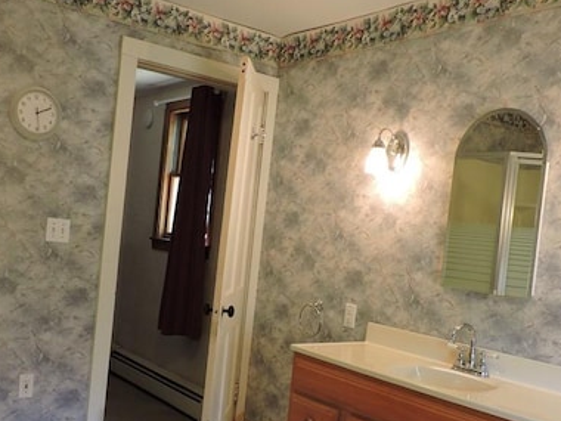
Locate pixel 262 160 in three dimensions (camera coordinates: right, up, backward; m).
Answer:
(-0.11, 0.28, -3.79)

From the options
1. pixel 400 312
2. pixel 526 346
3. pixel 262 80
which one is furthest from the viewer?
pixel 262 80

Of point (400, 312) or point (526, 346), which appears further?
point (400, 312)

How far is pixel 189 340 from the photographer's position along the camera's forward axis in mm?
4467

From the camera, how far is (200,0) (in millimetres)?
3353

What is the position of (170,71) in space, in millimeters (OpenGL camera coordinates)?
(-584, 730, -3529)

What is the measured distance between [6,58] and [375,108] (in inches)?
68.4

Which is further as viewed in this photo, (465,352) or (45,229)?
(45,229)

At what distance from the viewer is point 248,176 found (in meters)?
3.68

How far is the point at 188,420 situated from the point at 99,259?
148cm

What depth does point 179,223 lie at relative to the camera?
439 centimetres

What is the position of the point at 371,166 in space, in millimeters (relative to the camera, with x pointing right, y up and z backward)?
(421, 203, -3116)

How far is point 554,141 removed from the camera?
2518mm

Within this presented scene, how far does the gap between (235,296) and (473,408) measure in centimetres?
156

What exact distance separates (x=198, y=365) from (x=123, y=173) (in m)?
1.63

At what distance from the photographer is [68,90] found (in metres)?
3.18

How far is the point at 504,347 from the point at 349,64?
1.63 meters

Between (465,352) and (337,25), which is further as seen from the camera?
(337,25)

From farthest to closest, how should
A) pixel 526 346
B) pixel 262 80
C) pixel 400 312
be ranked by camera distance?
pixel 262 80 > pixel 400 312 > pixel 526 346

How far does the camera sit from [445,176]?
2.92 metres

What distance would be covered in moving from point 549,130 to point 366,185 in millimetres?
946

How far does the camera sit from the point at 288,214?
12.1 ft

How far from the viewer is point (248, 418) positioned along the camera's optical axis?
12.3 ft
